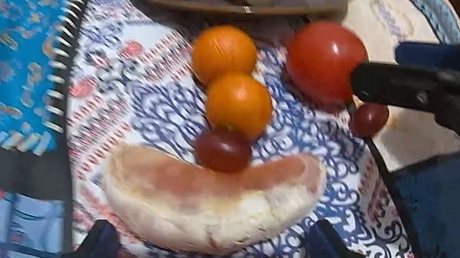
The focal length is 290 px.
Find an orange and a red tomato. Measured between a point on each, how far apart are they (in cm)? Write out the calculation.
Orange: at (237, 102), depth ≈ 13.3 cm
Red tomato: at (322, 53), depth ≈ 14.1 cm
Difference in the image plane ≈ 5.4 cm
Depth difference = 14.1 - 13.3 = 0.8 cm
Straight-line distance = √(difference in the image plane² + depth difference²) = √(5.4² + 0.8²) = 5.5 cm
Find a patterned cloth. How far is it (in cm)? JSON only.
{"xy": [26, 64], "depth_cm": 16.2}
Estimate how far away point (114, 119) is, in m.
0.15
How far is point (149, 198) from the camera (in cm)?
11.4
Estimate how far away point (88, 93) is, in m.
0.15
